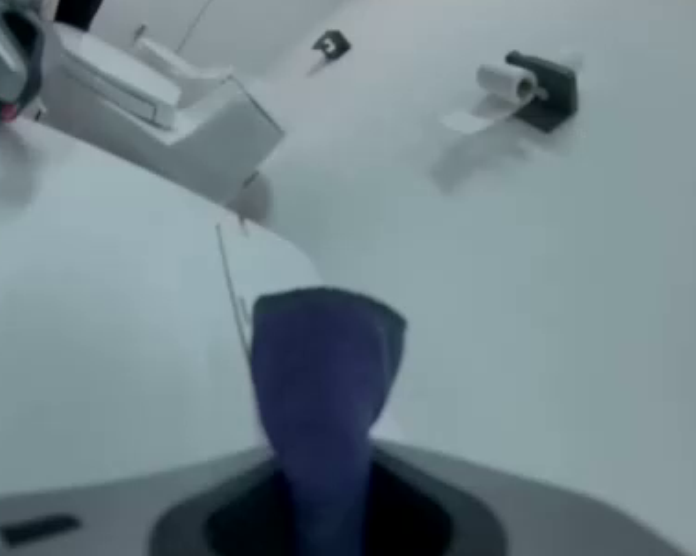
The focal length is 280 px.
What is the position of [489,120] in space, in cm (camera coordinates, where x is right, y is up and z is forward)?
(28.5, 32.1, 49.9)

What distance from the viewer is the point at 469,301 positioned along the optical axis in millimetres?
435

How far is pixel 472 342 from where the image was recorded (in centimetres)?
40.6

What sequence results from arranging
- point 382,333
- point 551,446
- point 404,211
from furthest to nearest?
1. point 404,211
2. point 551,446
3. point 382,333

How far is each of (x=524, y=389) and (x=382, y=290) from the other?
0.30m

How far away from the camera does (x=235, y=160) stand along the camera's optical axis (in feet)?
2.32

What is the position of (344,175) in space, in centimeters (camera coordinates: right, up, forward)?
(-0.8, 28.6, 75.6)

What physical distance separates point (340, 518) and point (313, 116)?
1214 millimetres

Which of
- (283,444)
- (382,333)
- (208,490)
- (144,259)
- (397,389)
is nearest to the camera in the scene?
(208,490)

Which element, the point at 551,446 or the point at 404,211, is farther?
the point at 404,211

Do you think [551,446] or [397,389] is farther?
[397,389]

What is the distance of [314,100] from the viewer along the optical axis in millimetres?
1096

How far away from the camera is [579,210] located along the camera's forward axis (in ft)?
1.26

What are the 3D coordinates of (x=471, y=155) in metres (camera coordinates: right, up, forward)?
(0.262, 0.264, 0.552)

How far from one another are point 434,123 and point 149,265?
0.70 m

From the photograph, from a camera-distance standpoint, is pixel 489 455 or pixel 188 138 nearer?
pixel 489 455

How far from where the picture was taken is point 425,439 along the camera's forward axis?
14.92 inches

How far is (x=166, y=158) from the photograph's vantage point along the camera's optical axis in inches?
24.20

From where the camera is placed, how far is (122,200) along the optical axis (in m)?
0.20

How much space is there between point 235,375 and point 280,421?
0.407ft

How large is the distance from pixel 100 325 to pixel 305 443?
0.14 meters

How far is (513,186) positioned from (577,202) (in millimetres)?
118

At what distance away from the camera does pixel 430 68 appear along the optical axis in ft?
2.49
